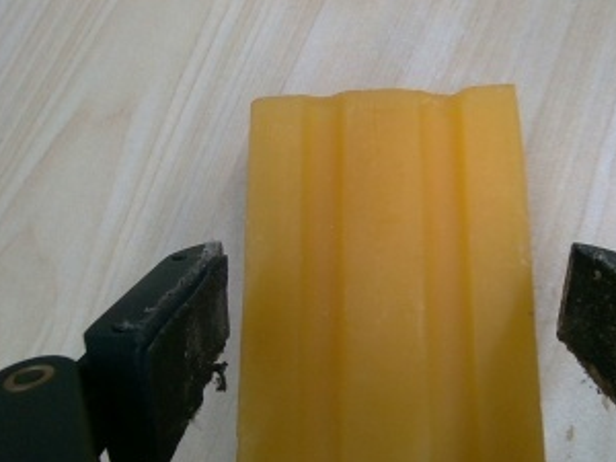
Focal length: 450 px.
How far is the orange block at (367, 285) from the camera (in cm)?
10.8
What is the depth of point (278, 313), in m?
0.108
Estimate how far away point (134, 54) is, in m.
0.163
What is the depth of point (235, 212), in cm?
14.8
